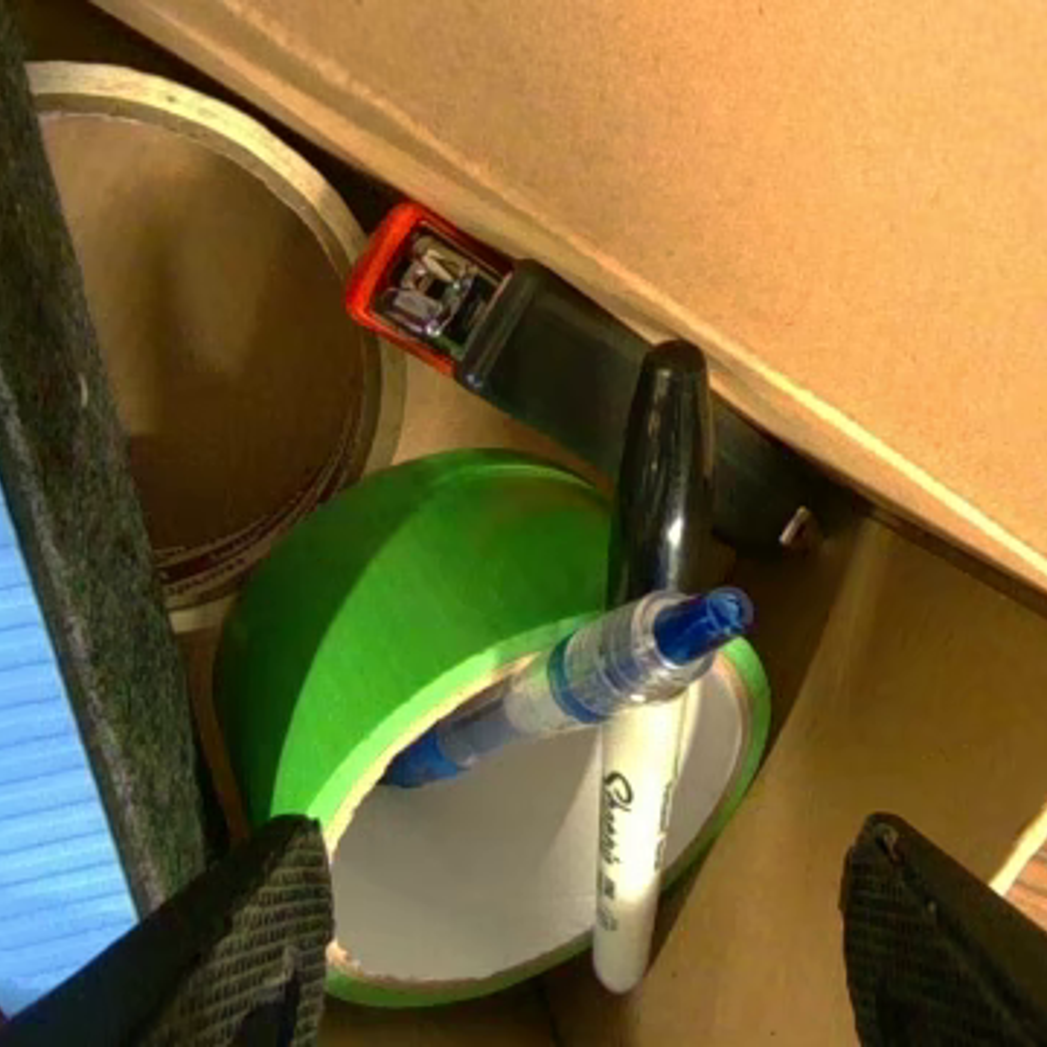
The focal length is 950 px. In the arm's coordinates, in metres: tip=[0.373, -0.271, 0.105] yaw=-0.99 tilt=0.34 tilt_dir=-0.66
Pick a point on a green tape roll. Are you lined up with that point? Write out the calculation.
Green tape roll: at (431, 580)
Going straight down, the gripper lands at: (499, 675)
Offset right in the image ~ -0.007 m
Offset up in the image ~ 0.008 m
Image right, in the arm's axes = (cos(yaw), sin(yaw)) = (cos(-0.99), sin(-0.99)) = (0.549, -0.836)
Image up, in the arm's axes = (-sin(yaw), cos(yaw)) = (0.836, 0.549)
Move = offset right * image right + offset up * image up = -0.007 * (0.549, -0.836) + 0.008 * (0.836, 0.549) = (0.003, 0.010) m
Goal = tip + move = (0.373, -0.271) + (0.003, 0.010) = (0.376, -0.261) m
Distance to move = sqrt(0.003**2 + 0.010**2) = 0.010 m
Lined up (within 0.02 m)? 0.010 < 0.02, so yes
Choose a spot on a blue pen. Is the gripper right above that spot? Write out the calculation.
Blue pen: at (626, 664)
Going straight down, the gripper lands at: (499, 675)
Offset right in the image ~ 0.011 m
Offset up in the image ~ 0.011 m
Image right, in the arm's axes = (cos(yaw), sin(yaw)) = (cos(-0.99), sin(-0.99)) = (0.549, -0.836)
Image up, in the arm's axes = (-sin(yaw), cos(yaw)) = (0.836, 0.549)
Move = offset right * image right + offset up * image up = 0.011 * (0.549, -0.836) + 0.011 * (0.836, 0.549) = (0.015, -0.003) m
Goal = tip + move = (0.373, -0.271) + (0.015, -0.003) = (0.388, -0.274) m
Distance to move = sqrt(0.015**2 + (-0.003)**2) = 0.015 m
Lined up (within 0.02 m)? 0.015 < 0.02, so yes
